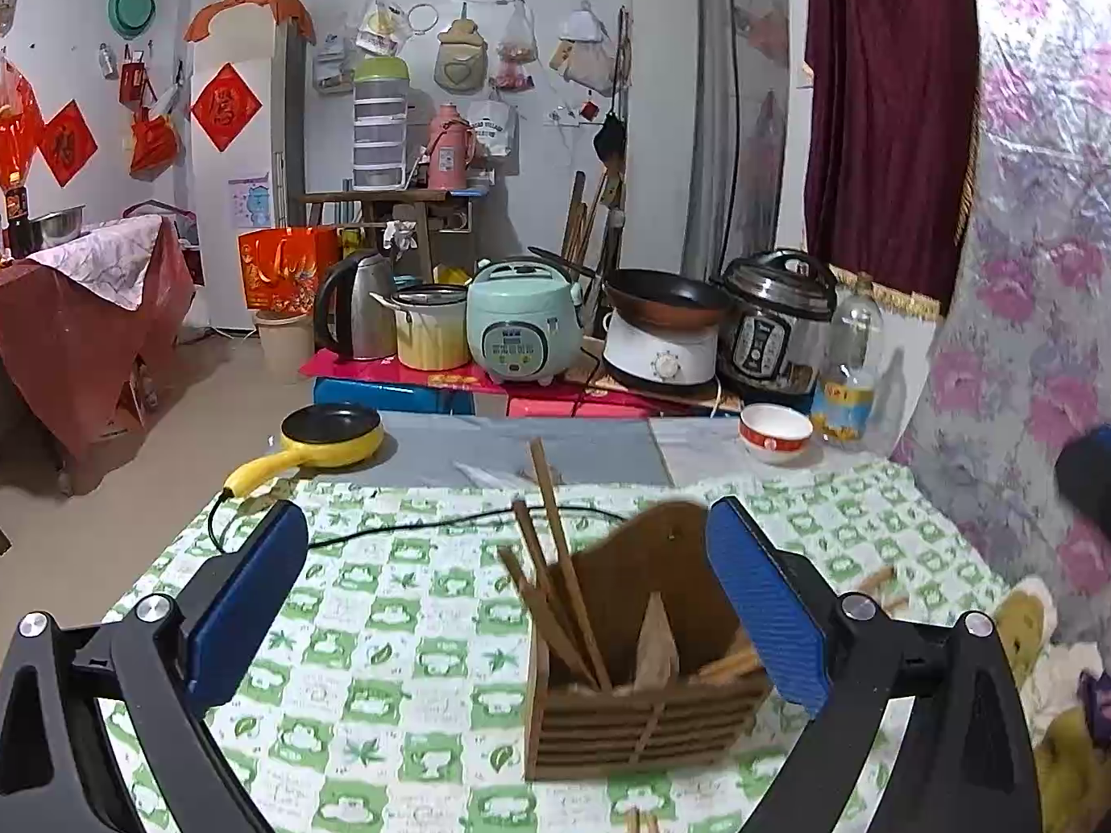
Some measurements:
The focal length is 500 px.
Reading this image like a line of English text, which would you reach first, the plastic bottle at (848, 378) or the kettle at (365, 327)?
Answer:
The kettle.
To carry something from the plastic bottle at (848, 378) over to the kettle at (365, 327), which direction in the camera image does the arm travel, left or right?
Answer:
Left.
